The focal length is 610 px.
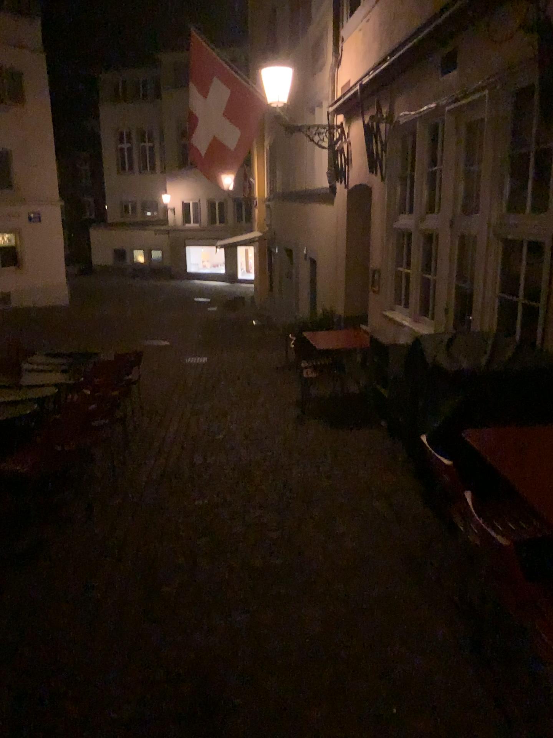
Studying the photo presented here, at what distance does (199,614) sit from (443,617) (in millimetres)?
1085

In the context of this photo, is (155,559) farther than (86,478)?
No

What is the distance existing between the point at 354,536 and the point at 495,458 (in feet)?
3.92

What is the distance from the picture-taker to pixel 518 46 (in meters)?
4.23

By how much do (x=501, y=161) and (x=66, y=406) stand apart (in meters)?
3.61

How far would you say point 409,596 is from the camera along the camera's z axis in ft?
9.31

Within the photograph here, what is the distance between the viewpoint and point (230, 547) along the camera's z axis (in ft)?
11.1

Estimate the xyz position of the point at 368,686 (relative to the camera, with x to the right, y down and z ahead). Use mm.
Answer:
(343, 1195, 2254)

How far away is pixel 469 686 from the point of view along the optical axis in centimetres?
223

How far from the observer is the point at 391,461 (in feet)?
15.7

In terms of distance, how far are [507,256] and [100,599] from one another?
3.65 m

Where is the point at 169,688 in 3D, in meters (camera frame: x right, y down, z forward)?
(-0.39, 1.21, 2.26)

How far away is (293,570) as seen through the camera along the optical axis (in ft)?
10.2

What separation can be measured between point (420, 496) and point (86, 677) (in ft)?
7.89

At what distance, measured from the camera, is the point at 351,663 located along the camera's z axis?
7.82 ft

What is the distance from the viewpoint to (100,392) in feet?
14.9

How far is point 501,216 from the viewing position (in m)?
4.66

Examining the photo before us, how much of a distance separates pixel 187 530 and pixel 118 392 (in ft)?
4.55

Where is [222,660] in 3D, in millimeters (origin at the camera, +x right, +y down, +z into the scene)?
(-212, 1187, 2432)
